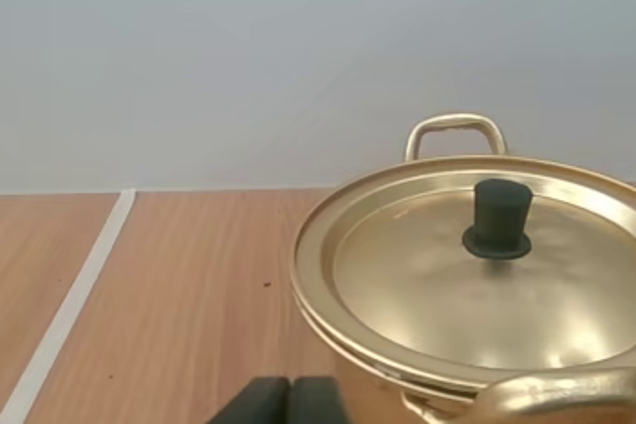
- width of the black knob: 0.020 m
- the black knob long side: 0.031 m
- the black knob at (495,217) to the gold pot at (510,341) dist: 0.051 m
